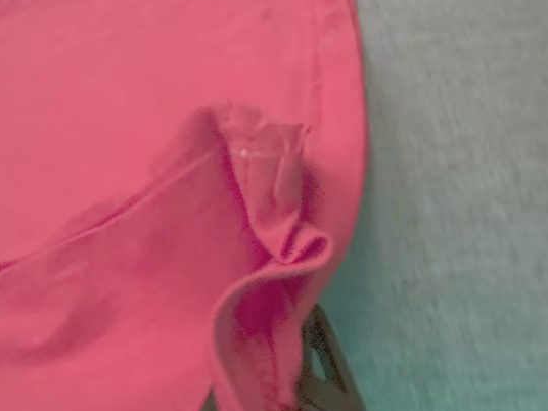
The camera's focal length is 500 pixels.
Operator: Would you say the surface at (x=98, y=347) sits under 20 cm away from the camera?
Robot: yes
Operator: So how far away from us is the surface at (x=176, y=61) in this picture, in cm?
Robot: about 18 cm
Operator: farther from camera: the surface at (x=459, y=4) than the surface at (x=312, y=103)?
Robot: yes
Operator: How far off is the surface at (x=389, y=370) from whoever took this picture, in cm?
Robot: about 11 cm
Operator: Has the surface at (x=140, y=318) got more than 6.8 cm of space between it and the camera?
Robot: yes
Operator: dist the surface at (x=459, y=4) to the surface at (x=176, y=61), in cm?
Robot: about 10 cm
